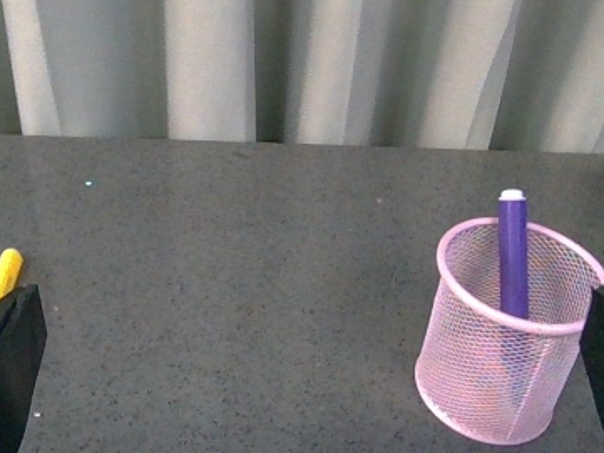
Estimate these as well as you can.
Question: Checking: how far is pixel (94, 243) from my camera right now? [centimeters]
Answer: Depth: 50.3 cm.

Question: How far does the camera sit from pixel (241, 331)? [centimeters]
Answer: 44.5 cm, roughly.

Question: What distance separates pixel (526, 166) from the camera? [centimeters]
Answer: Approximately 66.5 cm.

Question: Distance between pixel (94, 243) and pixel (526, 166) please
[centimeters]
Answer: That's roughly 41.5 cm.

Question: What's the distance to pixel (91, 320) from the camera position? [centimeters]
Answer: About 43.8 cm from the camera.

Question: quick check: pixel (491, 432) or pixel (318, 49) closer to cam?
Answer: Pixel (491, 432) is closest.

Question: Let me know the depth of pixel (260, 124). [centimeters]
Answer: Approximately 67.5 cm.

